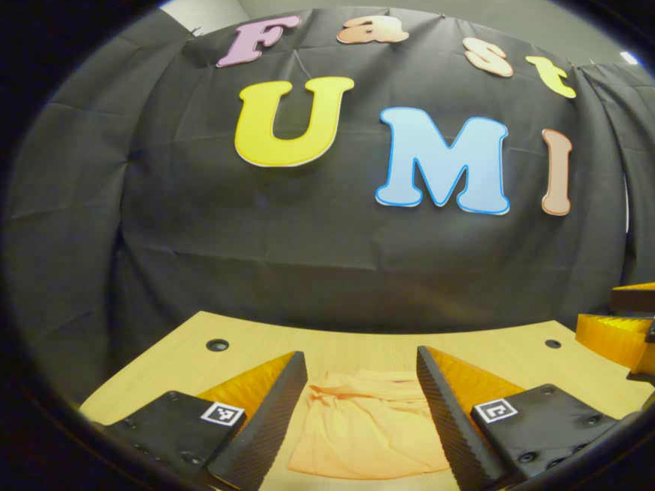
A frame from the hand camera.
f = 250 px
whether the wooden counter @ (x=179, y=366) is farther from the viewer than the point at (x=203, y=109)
No.

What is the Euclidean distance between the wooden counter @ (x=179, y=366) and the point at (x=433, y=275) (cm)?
Around 65.2 centimetres.

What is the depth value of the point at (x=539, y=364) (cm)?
Around 32.2 centimetres.

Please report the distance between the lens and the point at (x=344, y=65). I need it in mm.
Around 564 millimetres.

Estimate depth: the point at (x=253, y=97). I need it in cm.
Around 59.3 centimetres.

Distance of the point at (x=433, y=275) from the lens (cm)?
Around 57.4 centimetres.

